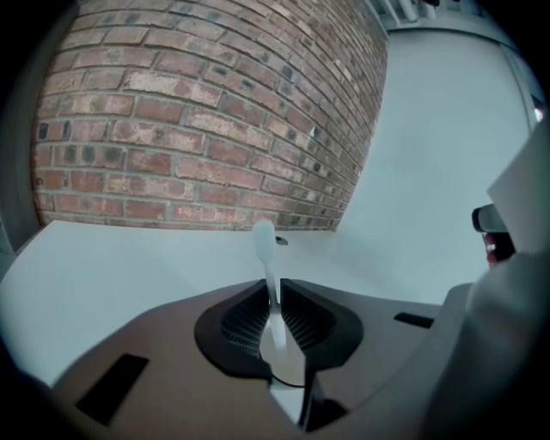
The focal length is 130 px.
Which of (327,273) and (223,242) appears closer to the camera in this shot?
(223,242)

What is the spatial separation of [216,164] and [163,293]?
0.301m

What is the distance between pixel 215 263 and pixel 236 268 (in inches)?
1.98

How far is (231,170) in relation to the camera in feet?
1.067

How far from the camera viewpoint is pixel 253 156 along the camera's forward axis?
339mm

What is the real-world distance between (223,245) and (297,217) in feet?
1.121

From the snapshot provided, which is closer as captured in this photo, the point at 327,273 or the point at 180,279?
the point at 180,279

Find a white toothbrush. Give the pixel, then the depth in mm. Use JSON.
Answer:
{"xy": [265, 237], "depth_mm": 90}

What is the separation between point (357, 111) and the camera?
468mm

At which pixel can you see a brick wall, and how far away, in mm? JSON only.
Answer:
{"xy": [206, 113], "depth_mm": 226}

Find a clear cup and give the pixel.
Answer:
[288, 367]

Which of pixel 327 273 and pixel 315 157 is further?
pixel 315 157

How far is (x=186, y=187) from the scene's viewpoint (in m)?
0.280

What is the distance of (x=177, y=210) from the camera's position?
29.0 cm

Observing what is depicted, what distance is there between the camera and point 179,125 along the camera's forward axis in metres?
0.208

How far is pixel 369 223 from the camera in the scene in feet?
2.308

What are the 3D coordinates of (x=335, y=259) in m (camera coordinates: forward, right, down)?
(0.482, 0.239, 0.159)

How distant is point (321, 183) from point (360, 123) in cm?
41.7

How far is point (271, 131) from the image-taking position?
1.086 ft

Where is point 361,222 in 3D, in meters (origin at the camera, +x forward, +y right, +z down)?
(0.738, 0.543, 0.017)
